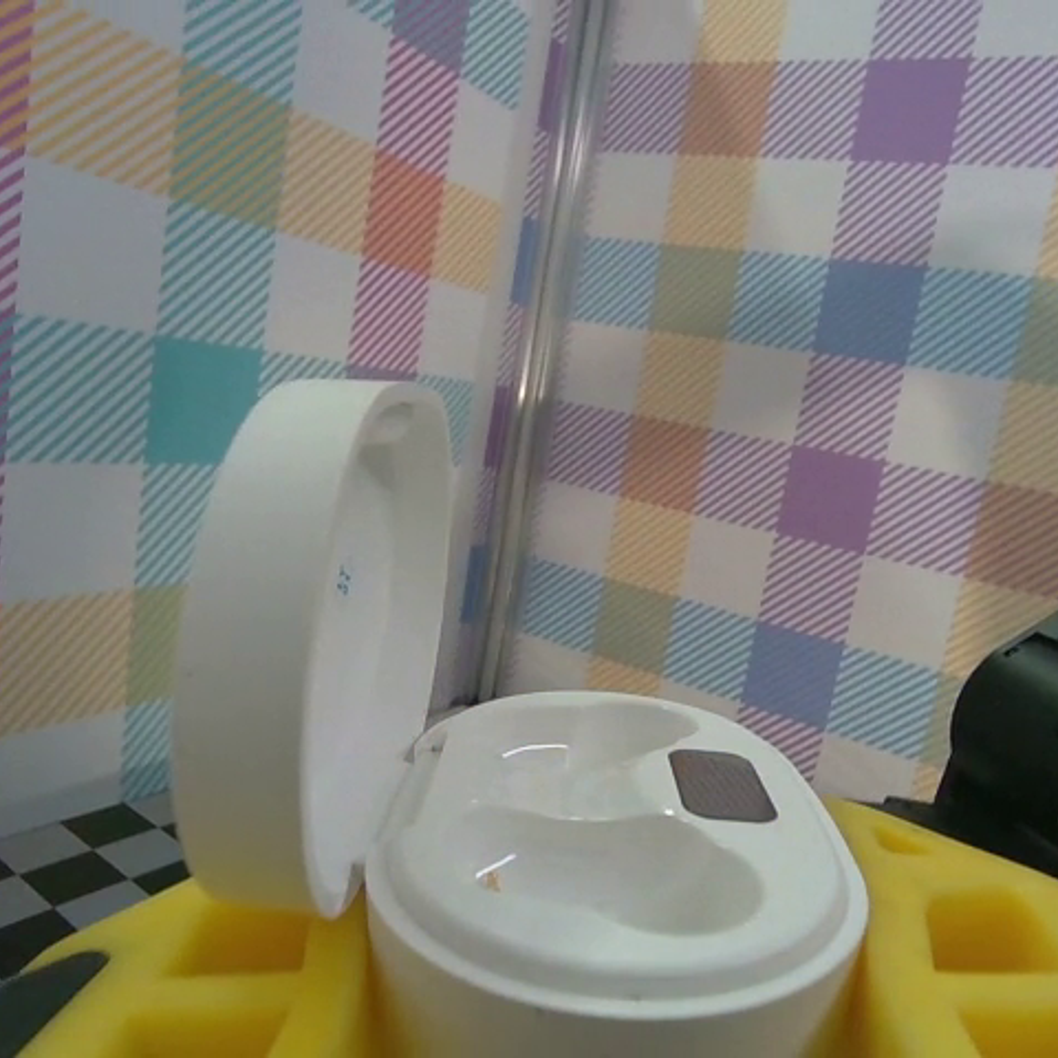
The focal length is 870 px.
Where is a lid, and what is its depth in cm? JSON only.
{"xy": [314, 607], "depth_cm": 5.3}
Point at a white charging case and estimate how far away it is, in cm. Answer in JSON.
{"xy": [598, 871], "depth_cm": 6.3}
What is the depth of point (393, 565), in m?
0.092
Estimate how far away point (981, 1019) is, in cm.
5.5
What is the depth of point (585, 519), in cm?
94.7
